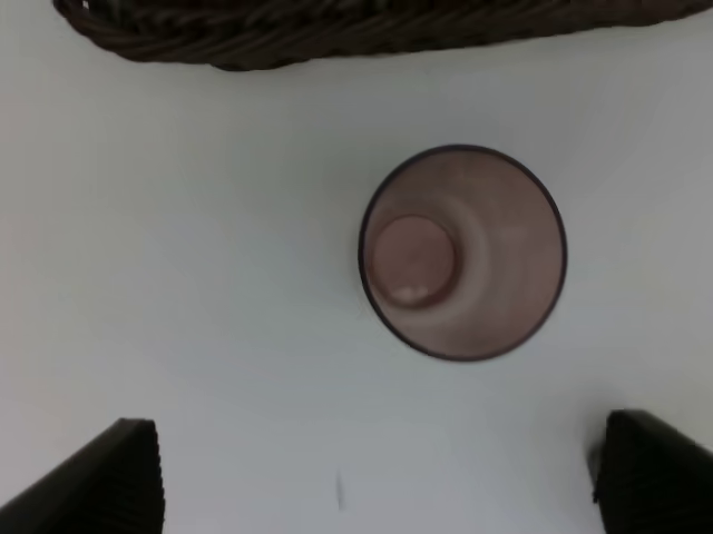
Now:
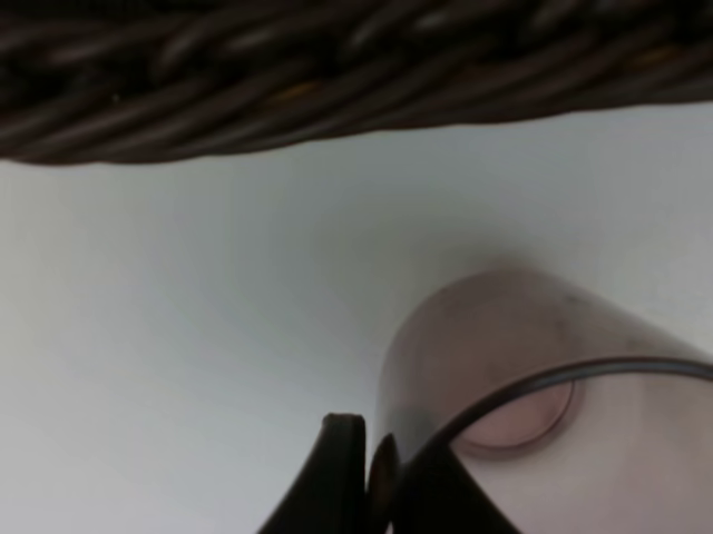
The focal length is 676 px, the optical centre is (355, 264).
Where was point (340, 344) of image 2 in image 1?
[325, 219]
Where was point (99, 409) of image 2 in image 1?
[186, 263]
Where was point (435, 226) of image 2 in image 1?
[376, 149]
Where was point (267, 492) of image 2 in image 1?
[286, 309]
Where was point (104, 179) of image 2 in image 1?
[187, 128]
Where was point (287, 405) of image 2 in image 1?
[296, 257]
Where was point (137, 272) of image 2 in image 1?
[207, 181]
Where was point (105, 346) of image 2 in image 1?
[188, 225]
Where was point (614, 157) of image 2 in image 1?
[472, 108]
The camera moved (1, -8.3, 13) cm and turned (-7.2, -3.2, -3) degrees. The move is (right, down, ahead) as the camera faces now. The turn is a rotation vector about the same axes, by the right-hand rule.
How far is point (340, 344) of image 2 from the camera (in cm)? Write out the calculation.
Match in image 1: (325, 219)
Lens distortion: small
Without the rotation = (325, 219) rotated by (7.2, 3.2, 3) degrees = (367, 132)
Parallax in y = 132 - 344 = -212 px
Pixels from centre = 132 - 264 = -132 px
Depth = (focal length * move down - pixels from centre * move ahead) / parallax = (676 * (-8.3) - (-132) * 13) / (-212) = (-5610.8 - (-1716)) / (-212) = -3894.8 / (-212) = 18.4 cm
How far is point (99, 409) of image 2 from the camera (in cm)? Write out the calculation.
Match in image 1: (186, 263)
Lens distortion: small
Without the rotation = (186, 263) rotated by (7.2, 3.2, 3) degrees = (227, 170)
Parallax in y = 170 - 409 = -239 px
Pixels from centre = 170 - 264 = -94 px
Depth = (focal length * move down - pixels from centre * move ahead) / parallax = (676 * (-8.3) - (-94) * 13) / (-239) = (-5610.8 - (-1222)) / (-239) = -4388.8 / (-239) = 18.4 cm
